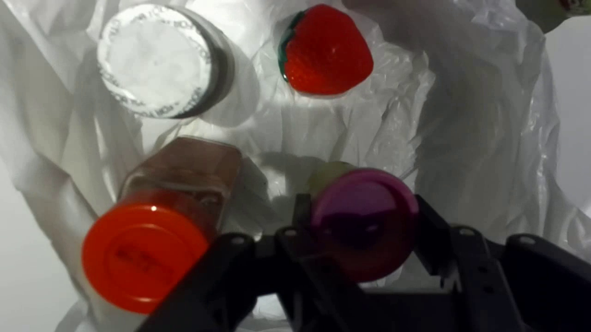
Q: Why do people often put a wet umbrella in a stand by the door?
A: So that it can drip dry without wetting the floor.
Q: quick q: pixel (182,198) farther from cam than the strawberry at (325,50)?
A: Nope
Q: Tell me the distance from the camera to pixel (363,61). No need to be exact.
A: 17 cm
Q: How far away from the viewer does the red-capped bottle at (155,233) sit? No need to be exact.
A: 11 cm
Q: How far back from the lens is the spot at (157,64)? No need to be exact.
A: 12 cm
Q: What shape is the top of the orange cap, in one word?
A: Round
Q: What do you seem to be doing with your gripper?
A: Grasping a purple-topped object
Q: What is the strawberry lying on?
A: A crinkled white plastic bag
